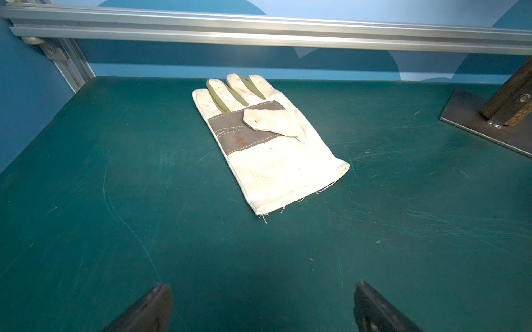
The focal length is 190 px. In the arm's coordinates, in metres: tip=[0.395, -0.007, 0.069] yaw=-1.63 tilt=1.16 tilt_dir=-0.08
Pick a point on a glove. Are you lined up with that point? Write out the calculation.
Glove: at (268, 144)
Spot straight below the gripper: (259, 302)
Offset right in the picture ≈ 0.010 m
Offset up in the picture ≈ 0.158 m
Picture right, in the arm's axes = (cos(yaw), sin(yaw)) = (cos(-1.63), sin(-1.63)) = (-0.059, -0.998)
Picture up, in the arm's axes = (-sin(yaw), cos(yaw)) = (0.998, -0.059)
Move = offset right · picture right + offset up · picture up = 0.010 · (-0.059, -0.998) + 0.158 · (0.998, -0.059) = (0.157, -0.019) m
Goal = tip + move = (0.395, -0.007) + (0.157, -0.019) = (0.552, -0.026) m
Length of the move = √(0.157² + (-0.019)²) = 0.158 m
Lined up (within 0.02 m)? 0.158 ≥ 0.02, so no
